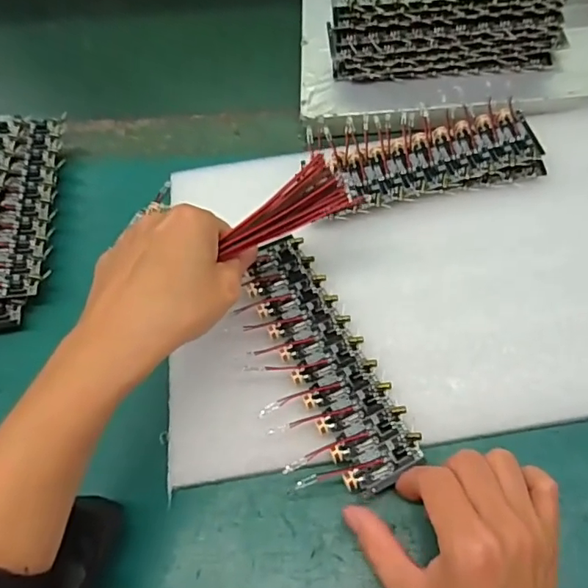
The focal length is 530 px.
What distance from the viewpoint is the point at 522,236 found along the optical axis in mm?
331

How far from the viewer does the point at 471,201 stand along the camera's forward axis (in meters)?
0.34

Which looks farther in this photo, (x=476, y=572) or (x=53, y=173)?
(x=53, y=173)

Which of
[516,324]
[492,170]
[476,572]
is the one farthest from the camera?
[492,170]

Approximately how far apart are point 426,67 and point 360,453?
283mm

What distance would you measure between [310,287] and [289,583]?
16.1cm

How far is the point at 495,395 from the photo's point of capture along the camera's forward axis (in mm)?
284

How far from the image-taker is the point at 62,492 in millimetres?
234

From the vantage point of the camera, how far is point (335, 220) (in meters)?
0.35

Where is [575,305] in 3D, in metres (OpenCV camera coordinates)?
(0.170, 0.007, 0.304)

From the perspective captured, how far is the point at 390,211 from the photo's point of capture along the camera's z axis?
13.52 inches

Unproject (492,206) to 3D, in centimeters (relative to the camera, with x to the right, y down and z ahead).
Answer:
(13.3, -5.8, 34.2)

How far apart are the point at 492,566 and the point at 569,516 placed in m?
0.09

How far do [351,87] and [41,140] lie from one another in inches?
9.41

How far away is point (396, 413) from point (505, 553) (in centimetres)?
9.2

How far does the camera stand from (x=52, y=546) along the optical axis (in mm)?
235

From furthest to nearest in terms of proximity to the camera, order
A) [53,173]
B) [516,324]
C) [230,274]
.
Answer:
[53,173] → [516,324] → [230,274]

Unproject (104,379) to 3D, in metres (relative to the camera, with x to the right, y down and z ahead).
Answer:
(-0.078, 0.035, 0.231)

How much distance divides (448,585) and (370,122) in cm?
29.0

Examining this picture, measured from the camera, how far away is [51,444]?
227 mm

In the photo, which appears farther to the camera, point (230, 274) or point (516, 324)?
point (516, 324)

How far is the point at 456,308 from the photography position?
315 mm
